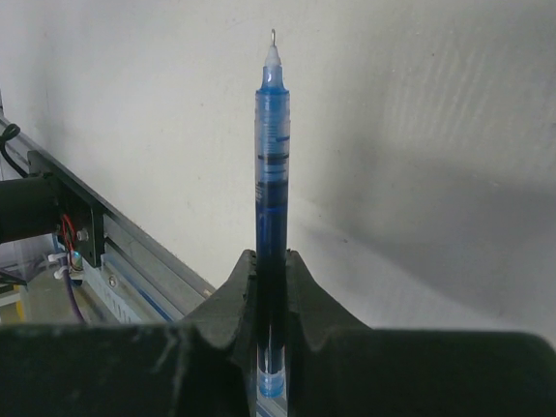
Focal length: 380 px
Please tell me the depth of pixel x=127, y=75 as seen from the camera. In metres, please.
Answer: 0.26
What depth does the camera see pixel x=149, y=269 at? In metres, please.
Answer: 0.30
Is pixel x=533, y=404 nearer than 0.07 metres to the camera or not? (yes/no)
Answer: yes
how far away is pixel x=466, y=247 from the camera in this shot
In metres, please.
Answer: 0.12
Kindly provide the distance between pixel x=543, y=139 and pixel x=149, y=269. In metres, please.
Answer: 0.27
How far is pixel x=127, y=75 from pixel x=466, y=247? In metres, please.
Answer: 0.24
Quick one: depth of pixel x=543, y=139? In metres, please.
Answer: 0.10
